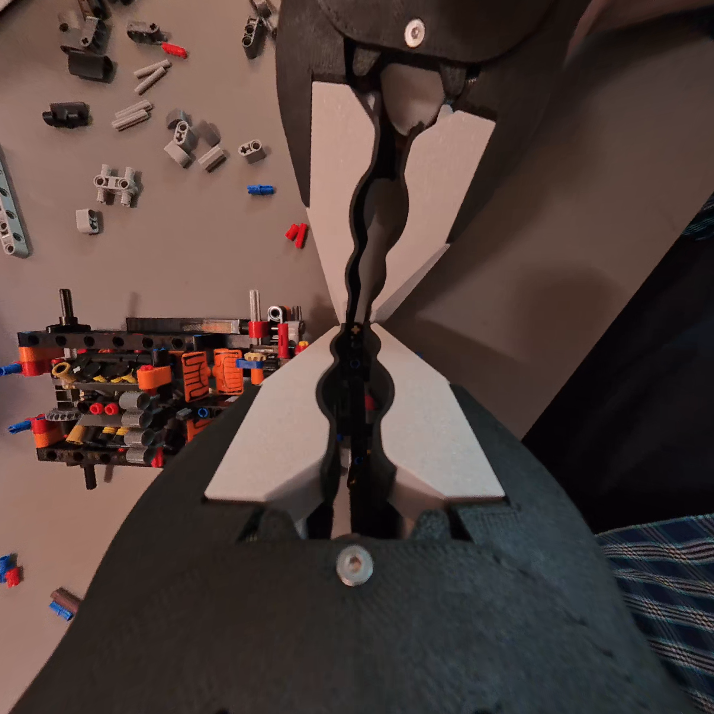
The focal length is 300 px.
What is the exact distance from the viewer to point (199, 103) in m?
0.20

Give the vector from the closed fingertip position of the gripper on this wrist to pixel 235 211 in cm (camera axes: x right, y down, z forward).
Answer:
(-7.9, -7.9, 4.3)

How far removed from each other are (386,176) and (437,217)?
5.0 cm

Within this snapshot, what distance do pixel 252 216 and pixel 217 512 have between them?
18.6 centimetres

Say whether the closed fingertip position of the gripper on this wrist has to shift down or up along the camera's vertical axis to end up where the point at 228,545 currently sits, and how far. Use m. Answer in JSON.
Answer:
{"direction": "down", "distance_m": 0.050}

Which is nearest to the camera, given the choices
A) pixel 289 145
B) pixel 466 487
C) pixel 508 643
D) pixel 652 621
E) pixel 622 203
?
pixel 508 643

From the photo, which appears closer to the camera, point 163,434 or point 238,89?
point 163,434

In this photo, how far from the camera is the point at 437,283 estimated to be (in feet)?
0.62

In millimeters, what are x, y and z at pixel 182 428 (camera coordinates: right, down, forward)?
(-92, 38, 157)

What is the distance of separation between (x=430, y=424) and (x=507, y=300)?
0.14 meters

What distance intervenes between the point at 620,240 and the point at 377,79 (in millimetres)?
174

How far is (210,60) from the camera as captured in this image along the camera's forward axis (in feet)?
0.66

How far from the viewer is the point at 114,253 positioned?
0.20 metres

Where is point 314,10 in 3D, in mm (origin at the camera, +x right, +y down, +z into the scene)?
(-13, -107, 93)

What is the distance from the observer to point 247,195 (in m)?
0.20

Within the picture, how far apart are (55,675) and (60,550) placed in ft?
0.73

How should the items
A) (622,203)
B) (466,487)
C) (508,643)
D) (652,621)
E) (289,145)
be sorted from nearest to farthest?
(508,643) → (466,487) → (289,145) → (652,621) → (622,203)

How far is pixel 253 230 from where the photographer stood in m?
0.19

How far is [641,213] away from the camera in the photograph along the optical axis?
18.4cm

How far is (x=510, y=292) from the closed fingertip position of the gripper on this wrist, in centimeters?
10.4

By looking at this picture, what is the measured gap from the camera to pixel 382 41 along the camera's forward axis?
0.299 feet

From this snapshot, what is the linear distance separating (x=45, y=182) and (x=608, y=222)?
366mm

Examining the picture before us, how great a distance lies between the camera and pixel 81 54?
0.20 meters

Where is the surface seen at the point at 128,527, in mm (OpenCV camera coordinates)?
(-44, 33, 58)

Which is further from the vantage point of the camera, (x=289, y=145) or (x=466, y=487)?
(x=289, y=145)

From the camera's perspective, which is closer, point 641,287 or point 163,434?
point 163,434

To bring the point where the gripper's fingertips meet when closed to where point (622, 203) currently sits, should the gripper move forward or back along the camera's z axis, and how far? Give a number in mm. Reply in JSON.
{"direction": "forward", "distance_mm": 34}
